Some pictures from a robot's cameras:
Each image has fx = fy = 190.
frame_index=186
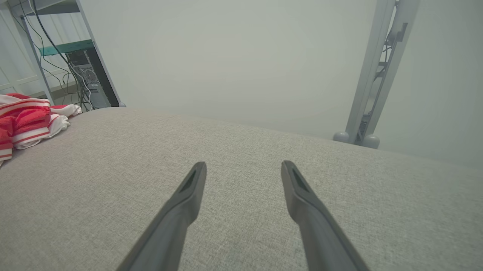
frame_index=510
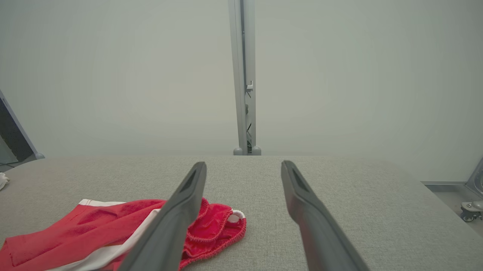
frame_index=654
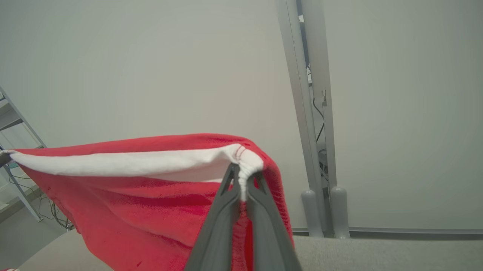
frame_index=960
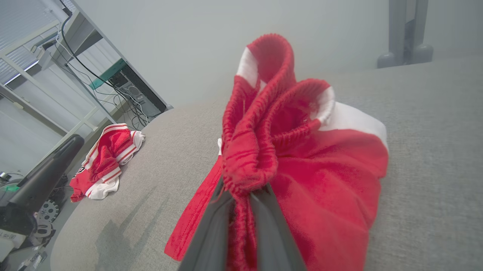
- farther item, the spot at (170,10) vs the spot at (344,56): The spot at (170,10).
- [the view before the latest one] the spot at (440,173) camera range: 34 cm.
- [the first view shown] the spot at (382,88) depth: 43 cm.
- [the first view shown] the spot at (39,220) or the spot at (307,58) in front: The spot at (39,220).
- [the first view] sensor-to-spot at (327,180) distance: 19 cm.
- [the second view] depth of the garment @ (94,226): 22 cm.
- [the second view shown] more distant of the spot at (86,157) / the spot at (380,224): The spot at (86,157).
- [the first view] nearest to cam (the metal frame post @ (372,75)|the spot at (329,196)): The spot at (329,196).
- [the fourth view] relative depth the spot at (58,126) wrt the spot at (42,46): 95 cm.
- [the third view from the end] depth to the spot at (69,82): 69 cm.
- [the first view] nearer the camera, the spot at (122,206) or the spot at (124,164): The spot at (122,206).
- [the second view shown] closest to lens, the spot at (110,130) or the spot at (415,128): The spot at (415,128).
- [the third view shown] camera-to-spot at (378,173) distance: 39 cm.
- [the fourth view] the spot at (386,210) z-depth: 14 cm.
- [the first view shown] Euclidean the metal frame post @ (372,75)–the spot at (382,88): 4 cm.
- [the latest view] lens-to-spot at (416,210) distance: 13 cm.
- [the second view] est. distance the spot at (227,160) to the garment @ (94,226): 29 cm.
